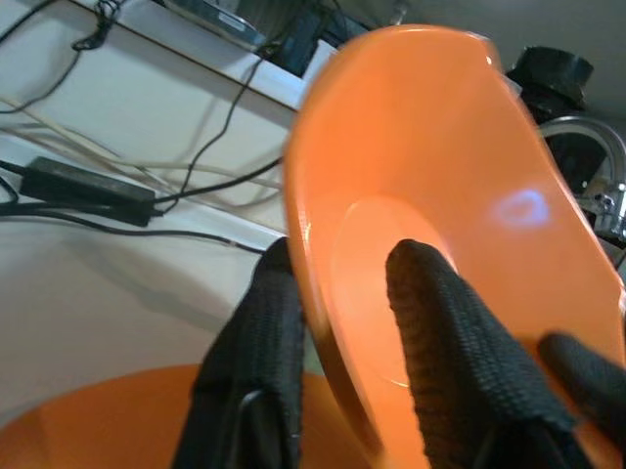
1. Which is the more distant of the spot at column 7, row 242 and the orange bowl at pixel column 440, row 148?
spot at column 7, row 242
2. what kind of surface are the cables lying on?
They're on a plain white or light-coloured surface.
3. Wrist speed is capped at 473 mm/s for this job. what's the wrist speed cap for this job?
The wrist speed cap is 473 mm/s.
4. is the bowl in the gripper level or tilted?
It's tilted up on its side.
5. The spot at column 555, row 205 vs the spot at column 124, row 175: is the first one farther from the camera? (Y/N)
N
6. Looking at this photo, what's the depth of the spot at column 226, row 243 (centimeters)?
51.7
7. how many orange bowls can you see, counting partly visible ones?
Two orange bowls are visible.
